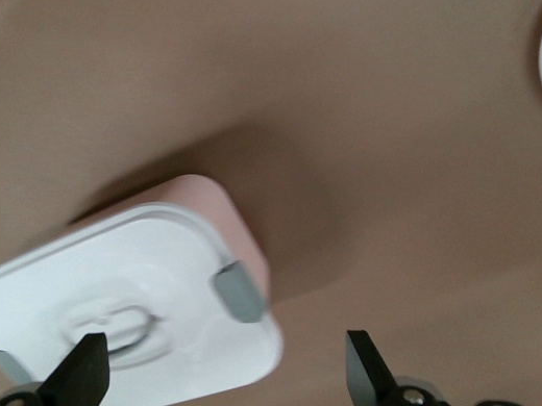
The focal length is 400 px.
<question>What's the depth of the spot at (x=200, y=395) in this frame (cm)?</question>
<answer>That's 46.8 cm.</answer>
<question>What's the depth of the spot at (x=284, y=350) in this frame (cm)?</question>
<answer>That's 63.7 cm.</answer>
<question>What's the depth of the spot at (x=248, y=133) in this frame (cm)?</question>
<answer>That's 47.7 cm.</answer>
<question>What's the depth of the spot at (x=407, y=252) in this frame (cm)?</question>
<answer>That's 53.5 cm.</answer>
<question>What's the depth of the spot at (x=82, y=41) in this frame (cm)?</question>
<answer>That's 44.1 cm.</answer>
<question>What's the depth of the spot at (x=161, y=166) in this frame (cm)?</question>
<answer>That's 50.6 cm.</answer>
